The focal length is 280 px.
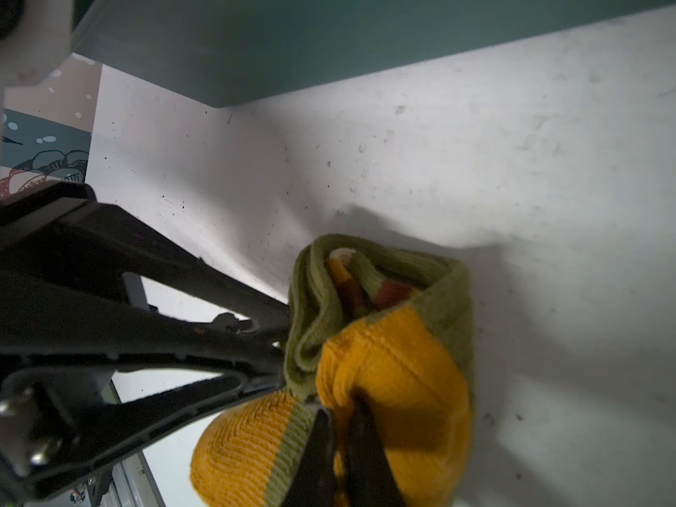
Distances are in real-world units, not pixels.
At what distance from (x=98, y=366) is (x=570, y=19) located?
0.484 ft

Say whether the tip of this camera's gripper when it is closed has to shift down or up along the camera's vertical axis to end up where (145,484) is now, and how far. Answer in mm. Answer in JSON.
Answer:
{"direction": "down", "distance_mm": 145}

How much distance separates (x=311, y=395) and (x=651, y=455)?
8.6 cm

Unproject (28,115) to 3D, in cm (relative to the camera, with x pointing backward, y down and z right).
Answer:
(-47.0, -21.2, -50.4)

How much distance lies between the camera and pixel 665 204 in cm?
6.4

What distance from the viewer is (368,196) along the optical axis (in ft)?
0.382

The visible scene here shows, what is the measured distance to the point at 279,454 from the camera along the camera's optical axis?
0.313 ft

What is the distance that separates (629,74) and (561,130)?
17 mm

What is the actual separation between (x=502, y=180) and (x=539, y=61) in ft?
0.107

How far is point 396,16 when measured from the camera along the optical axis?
0.080m

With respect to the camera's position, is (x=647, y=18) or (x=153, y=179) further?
(x=153, y=179)

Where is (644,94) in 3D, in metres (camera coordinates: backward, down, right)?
(-0.067, -0.036, 0.074)

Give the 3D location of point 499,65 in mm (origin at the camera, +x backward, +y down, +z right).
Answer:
(-86, -55, 50)

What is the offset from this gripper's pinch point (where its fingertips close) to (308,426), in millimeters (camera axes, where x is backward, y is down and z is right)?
(2, 3, -10)

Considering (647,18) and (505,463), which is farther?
(505,463)

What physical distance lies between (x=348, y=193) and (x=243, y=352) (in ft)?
0.235

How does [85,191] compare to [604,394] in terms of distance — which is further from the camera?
[85,191]

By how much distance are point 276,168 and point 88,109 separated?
585mm

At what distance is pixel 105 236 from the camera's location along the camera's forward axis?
93mm

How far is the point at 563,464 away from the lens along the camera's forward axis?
3.10 inches

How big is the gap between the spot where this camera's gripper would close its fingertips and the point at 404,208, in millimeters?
70

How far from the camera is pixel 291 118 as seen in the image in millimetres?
150

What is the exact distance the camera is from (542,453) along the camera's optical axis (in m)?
0.082

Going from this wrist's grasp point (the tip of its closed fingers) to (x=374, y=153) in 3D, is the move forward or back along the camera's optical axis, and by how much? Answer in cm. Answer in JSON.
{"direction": "forward", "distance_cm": 2.0}

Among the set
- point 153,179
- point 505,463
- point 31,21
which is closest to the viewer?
point 31,21

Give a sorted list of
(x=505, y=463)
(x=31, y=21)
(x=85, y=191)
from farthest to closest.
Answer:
(x=85, y=191)
(x=505, y=463)
(x=31, y=21)

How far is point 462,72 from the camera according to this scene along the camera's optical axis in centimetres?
9.3
